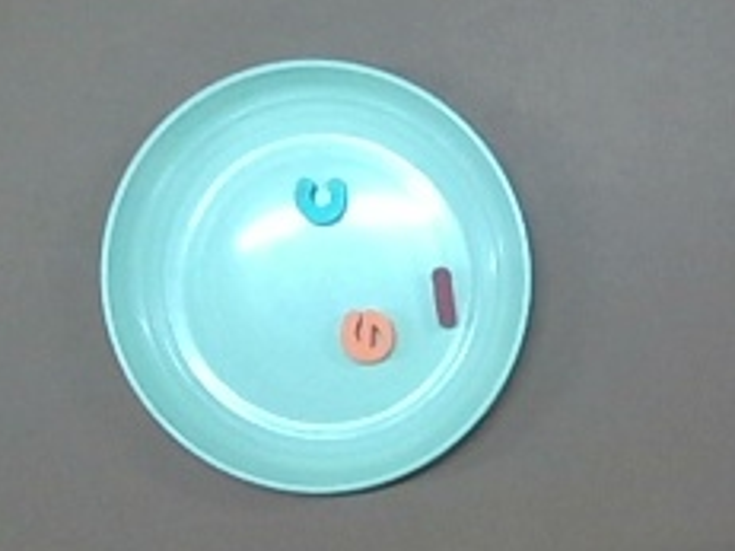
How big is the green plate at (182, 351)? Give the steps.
Real span ≈ 19.8 cm
Edge pixels: (316, 62), (316, 492)
Span in the image = 492 − 62 = 430 px
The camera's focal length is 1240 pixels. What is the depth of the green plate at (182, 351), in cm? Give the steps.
Depth = focal length × real span ÷ span in the image = 1240 × 19.8 ÷ 430 = 57.1 cm
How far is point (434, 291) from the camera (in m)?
0.587
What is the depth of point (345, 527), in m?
0.601
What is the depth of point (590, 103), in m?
0.583
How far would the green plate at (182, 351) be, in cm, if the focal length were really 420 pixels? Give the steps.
Depth = focal length × real span ÷ span in the image = 420 × 19.8 ÷ 430 = 19.3 cm
